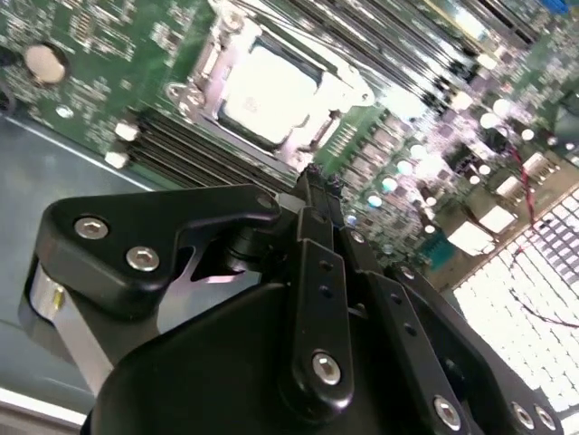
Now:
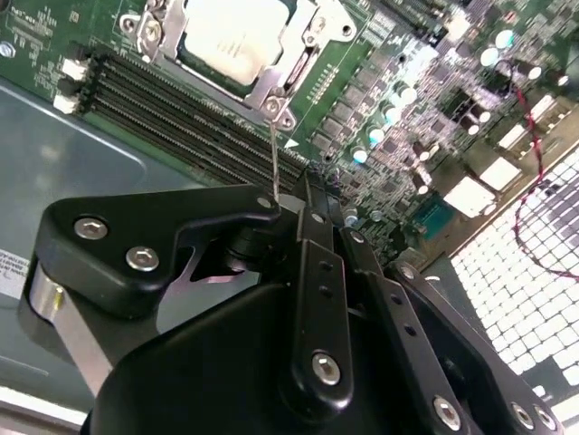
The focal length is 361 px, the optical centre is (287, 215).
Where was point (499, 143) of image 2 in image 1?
[497, 190]
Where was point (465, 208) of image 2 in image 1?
[467, 248]
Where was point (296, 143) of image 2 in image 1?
hidden
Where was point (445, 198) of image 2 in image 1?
[449, 239]
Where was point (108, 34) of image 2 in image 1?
[154, 99]
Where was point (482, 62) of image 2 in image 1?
[482, 123]
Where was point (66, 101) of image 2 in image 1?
[117, 157]
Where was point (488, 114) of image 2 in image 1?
[487, 167]
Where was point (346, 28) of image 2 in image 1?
[365, 95]
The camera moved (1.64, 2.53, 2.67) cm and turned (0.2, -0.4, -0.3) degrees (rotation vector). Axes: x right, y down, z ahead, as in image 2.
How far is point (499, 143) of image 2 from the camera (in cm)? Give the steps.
Same point in image 1: (497, 190)
Lens distortion: small
With the camera's turn undone = (497, 190) rotated by (-0.2, 0.4, 0.3) degrees = (500, 192)
Parallax in y = 192 - 143 = 49 px
Pixels from centre = 192 - 215 = -23 px
Depth = (focal length · move down - pixels from centre · move ahead) / parallax = (361 · 2.53 - (-23) · 2.67) / 49 = (913.33 - (-61.41)) / 49 = 974.74 / 49 = 19.9 cm
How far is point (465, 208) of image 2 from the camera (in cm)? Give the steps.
Same point in image 1: (467, 248)
Lens distortion: small
With the camera's turn undone = (467, 248) rotated by (-0.2, 0.4, 0.3) degrees = (470, 250)
Parallax in y = 250 - 208 = 42 px
Pixels from centre = 250 - 215 = 35 px
Depth = (focal length · move down - pixels from centre · move ahead) / parallax = (361 · 2.53 - 35 · 2.67) / 42 = (913.33 - 93.45) / 42 = 819.88 / 42 = 19.5 cm
